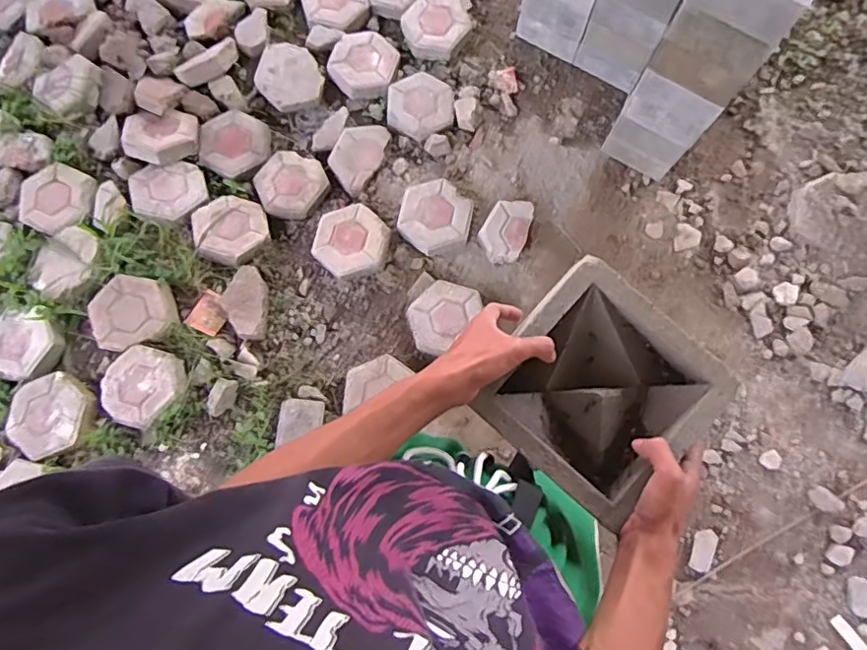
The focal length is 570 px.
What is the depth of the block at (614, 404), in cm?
57.9
